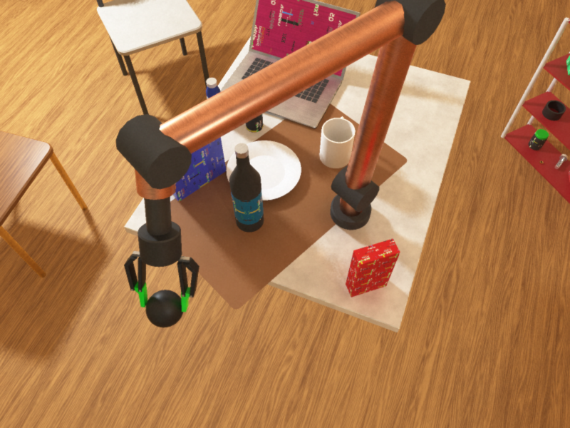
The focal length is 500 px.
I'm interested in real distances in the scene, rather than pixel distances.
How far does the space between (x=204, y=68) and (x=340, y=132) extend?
1.517m

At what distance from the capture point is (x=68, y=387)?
2018 mm

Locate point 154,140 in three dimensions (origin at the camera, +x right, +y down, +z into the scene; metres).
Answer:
(-0.198, -0.111, 0.760)

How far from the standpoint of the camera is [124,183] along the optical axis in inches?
100.66

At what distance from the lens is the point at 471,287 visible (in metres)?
2.248

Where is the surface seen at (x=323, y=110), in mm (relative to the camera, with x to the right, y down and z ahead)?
(120, -319, 1553)

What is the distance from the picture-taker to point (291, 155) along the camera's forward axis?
1.454 metres

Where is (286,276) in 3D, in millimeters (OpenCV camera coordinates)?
(3, 157, 1267)

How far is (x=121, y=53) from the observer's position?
241.7 cm

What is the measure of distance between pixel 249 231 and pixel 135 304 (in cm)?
109.8

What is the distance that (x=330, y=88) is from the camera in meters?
1.606

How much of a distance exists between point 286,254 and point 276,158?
1.033 feet

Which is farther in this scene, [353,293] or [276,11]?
[276,11]

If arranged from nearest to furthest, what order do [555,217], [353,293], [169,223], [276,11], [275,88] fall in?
1. [275,88]
2. [169,223]
3. [353,293]
4. [276,11]
5. [555,217]

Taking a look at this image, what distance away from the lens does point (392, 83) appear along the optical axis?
963mm

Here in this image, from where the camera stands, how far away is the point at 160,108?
2.837 m

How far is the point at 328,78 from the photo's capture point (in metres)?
1.628

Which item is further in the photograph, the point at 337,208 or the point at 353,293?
the point at 337,208

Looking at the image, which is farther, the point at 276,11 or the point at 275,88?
the point at 276,11

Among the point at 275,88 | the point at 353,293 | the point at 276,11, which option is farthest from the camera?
the point at 276,11

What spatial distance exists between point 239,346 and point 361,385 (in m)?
0.527

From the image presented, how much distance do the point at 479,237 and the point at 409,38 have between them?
1731 mm

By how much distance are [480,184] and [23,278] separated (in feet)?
7.351
